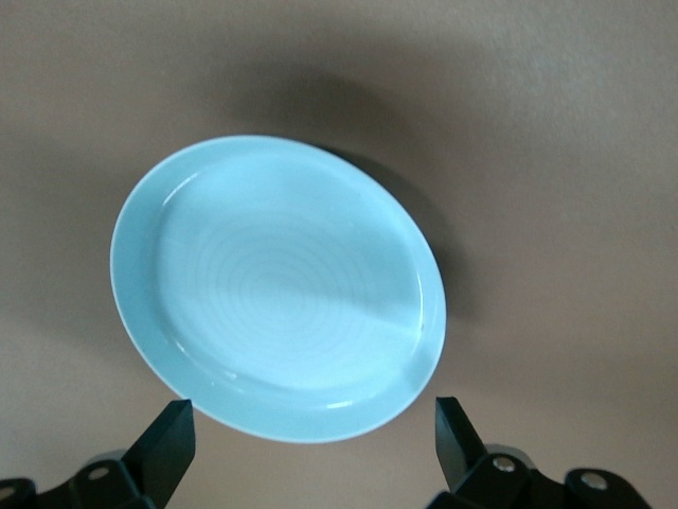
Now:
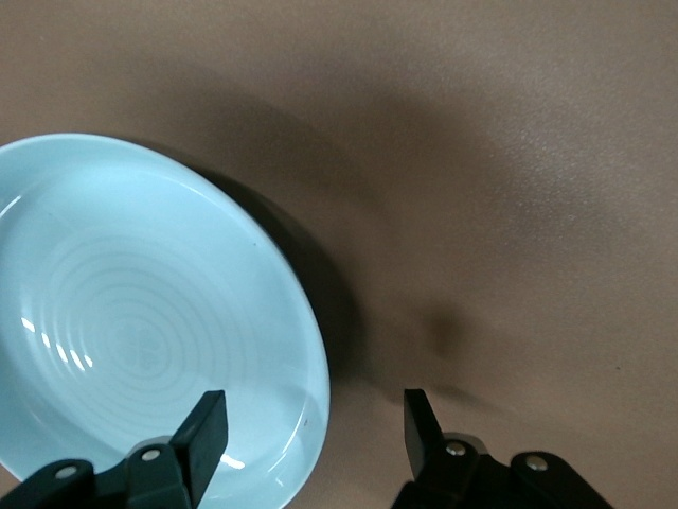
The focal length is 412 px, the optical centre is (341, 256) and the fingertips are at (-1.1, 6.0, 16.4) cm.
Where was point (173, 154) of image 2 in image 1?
[284, 135]
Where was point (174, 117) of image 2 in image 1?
[275, 107]
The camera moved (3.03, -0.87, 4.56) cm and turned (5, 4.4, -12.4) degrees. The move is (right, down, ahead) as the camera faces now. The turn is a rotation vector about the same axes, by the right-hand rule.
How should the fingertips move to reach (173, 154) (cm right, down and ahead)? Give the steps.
In image 1: (284, 135)
Lens distortion: small
With the camera's turn undone = (284, 135) rotated by (-5, -4.4, 12.4) degrees = (277, 159)
Shift in x = 277 - 173 = 104 px
Pixels from centre = 277 - 341 = -64 px
Depth = (focal length * move right - pixels from centre * move ahead) / shift = (412 * 3.03 - (-64) * 4.56) / 104 = (1248.36 - (-291.84)) / 104 = 1540.2 / 104 = 14.8 cm
Right of the camera = (x - centre x) * depth / focal length = (173 - 341) * 14.8 / 412 = -6.0 cm
Down from the camera = (y - centre y) * depth / focal length = (154 - 256) * 14.8 / 412 = -3.7 cm
From the fingertips = (right, down, depth) - fingertips = (-6.0, -3.7, 14.8) - (-1.1, 6.0, 16.4) = (-4.9, -9.7, -1.6) cm
Between the fingers? no
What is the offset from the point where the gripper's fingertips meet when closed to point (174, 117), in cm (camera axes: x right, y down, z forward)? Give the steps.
In image 1: (275, 107)
Lens distortion: small
With the camera's turn undone = (275, 107) rotated by (-5, -4.4, 12.4) degrees = (274, 131)
Shift in x = 274 - 174 = 100 px
Pixels from centre = 274 - 341 = -67 px
Depth = (focal length * move right - pixels from centre * move ahead) / shift = (412 * 3.03 - (-67) * 4.56) / 100 = (1248.36 - (-305.52)) / 100 = 1553.88 / 100 = 15.5 cm
Right of the camera = (x - centre x) * depth / focal length = (174 - 341) * 15.5 / 412 = -6.3 cm
Down from the camera = (y - centre y) * depth / focal length = (117 - 256) * 15.5 / 412 = -5.2 cm
From the fingertips = (right, down, depth) - fingertips = (-6.3, -5.2, 15.5) - (-1.1, 6.0, 16.4) = (-5.2, -11.2, -0.9) cm
Between the fingers? no
